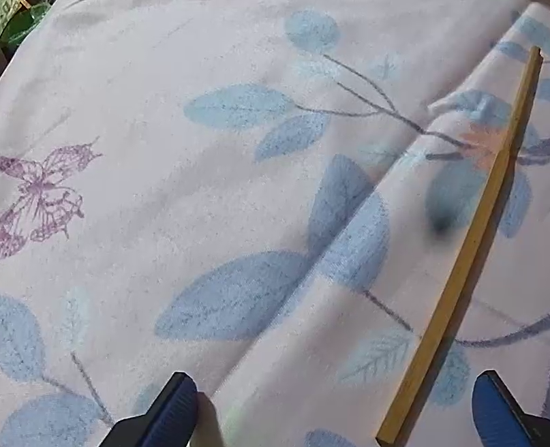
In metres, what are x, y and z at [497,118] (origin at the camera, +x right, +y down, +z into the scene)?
(0.094, -0.048, 0.159)

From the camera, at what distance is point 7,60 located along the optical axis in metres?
1.412

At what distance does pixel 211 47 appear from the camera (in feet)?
0.654

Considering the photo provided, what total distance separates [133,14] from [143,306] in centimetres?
18.8

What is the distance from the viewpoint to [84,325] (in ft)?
0.441

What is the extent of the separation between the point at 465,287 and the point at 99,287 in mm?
126

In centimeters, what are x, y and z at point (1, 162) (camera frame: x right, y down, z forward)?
(-13.9, -3.4, 17.8)

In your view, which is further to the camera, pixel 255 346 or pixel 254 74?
pixel 254 74

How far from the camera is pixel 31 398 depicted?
123 mm

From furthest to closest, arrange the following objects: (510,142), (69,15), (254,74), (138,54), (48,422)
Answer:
1. (69,15)
2. (138,54)
3. (254,74)
4. (510,142)
5. (48,422)

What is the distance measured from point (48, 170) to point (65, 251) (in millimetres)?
48

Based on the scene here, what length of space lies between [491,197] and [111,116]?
16.7 cm

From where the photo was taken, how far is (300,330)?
0.411 feet

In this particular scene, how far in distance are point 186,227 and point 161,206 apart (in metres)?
0.015

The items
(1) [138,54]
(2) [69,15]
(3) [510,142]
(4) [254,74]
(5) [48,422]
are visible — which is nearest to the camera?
(5) [48,422]

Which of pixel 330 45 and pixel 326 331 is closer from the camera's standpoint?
pixel 326 331

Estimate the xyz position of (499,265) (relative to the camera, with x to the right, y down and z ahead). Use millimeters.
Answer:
(76, 13, 127)

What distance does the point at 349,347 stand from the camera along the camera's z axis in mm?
121

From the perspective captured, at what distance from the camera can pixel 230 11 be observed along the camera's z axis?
8.51 inches

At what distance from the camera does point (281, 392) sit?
11.6 cm

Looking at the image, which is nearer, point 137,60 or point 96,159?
point 96,159

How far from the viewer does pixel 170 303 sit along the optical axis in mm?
135

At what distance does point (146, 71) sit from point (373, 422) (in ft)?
0.608
